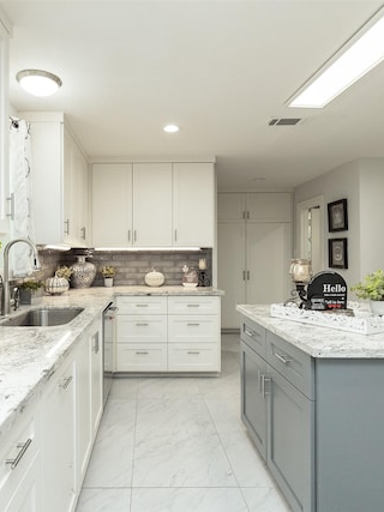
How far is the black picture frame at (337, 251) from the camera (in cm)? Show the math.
Opposite edges: (337, 238), (338, 269)
True span ~ 39.3 cm
Span in the image = sqrt((338 - 337)**2 + (269 - 238)**2) = 31 px
Focal length ~ 370 px
Depth = focal length * true span / span in the image = 370 * 39.3 / 31 = 469.1 cm
